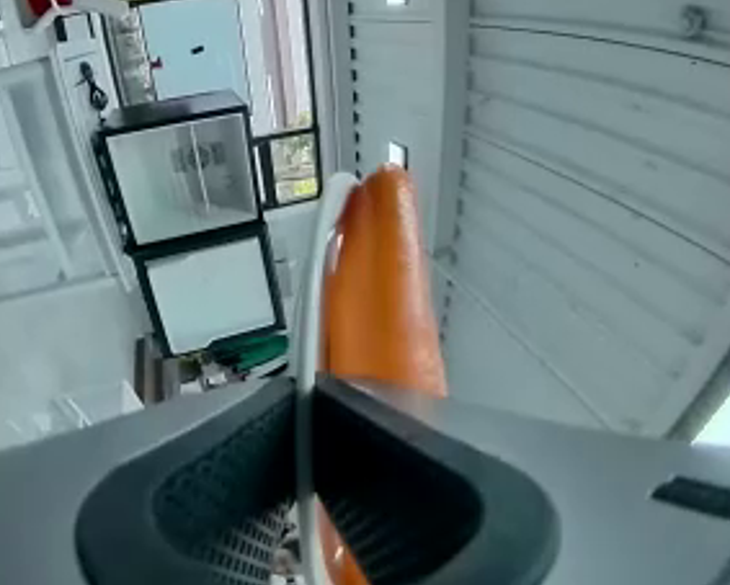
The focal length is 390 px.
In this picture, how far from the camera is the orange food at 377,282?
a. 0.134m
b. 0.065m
a.
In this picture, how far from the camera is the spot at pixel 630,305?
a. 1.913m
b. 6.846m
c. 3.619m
a.
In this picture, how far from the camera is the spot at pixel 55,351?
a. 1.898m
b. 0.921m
a.
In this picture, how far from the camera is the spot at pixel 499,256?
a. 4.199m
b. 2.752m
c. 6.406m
b.
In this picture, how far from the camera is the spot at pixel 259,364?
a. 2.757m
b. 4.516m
b.
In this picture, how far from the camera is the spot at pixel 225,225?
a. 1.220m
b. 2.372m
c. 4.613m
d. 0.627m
a.
